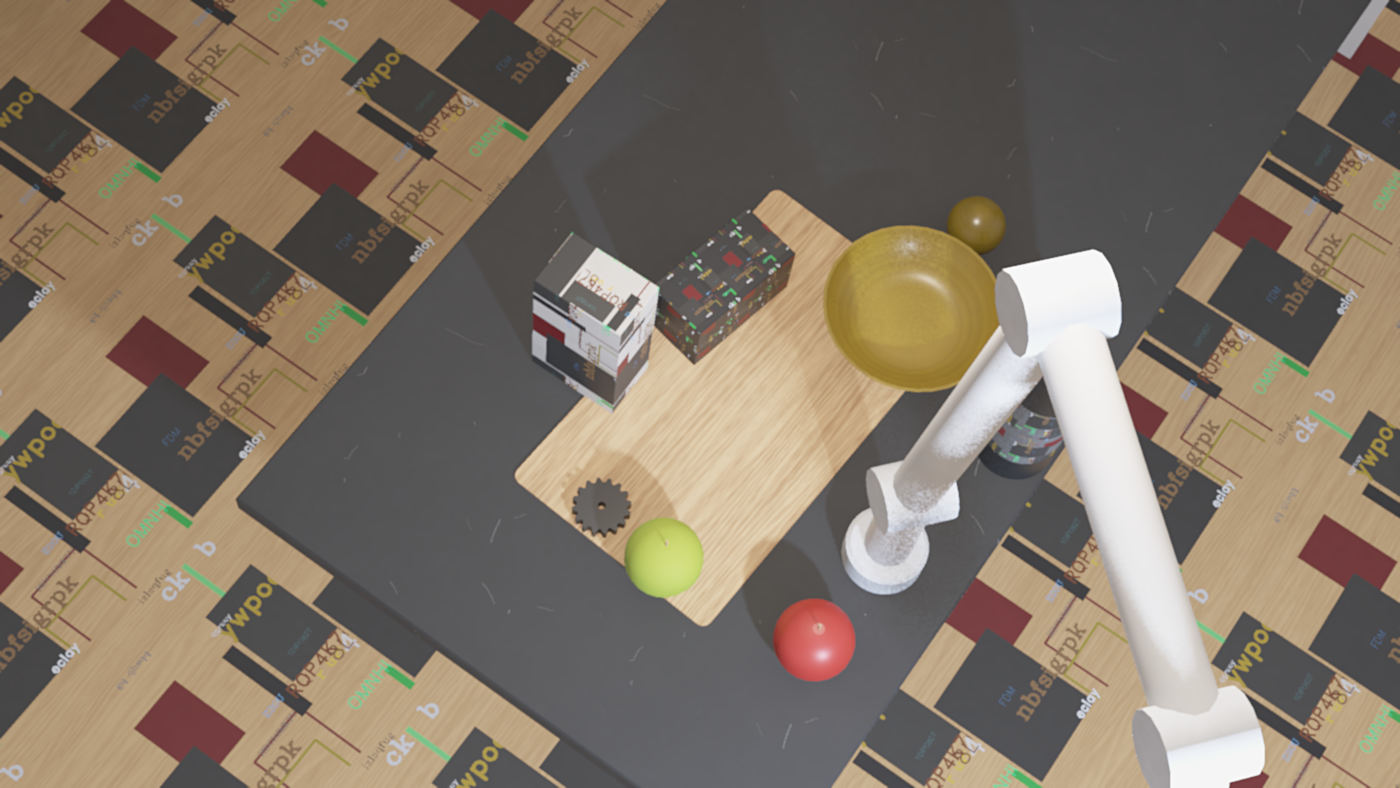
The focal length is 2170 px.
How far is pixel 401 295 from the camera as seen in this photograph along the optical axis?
272.3 centimetres

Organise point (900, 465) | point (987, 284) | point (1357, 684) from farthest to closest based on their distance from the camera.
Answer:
1. point (1357, 684)
2. point (987, 284)
3. point (900, 465)

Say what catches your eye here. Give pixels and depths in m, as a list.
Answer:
- ball (977, 224): 2.055 m

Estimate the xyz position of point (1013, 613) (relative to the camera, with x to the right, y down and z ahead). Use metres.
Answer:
(0.378, 0.265, 2.622)

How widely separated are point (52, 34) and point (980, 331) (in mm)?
1416

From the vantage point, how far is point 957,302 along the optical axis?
2071 mm

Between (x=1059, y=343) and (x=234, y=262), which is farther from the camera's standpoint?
(x=234, y=262)

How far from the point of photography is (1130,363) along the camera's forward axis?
276.7 centimetres

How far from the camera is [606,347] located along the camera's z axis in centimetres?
188.5

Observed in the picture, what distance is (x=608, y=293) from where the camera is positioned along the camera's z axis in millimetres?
1862

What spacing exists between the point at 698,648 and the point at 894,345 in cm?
35.2

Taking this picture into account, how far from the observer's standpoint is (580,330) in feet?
6.198

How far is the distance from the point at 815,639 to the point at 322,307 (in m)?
1.063

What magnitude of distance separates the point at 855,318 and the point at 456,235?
85.1 centimetres

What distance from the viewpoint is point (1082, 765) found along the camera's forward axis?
255.4 cm

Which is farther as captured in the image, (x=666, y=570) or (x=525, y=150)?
(x=525, y=150)

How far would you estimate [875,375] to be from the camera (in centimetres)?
201.2

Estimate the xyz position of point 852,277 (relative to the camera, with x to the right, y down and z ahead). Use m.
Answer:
(0.145, -0.111, 2.061)
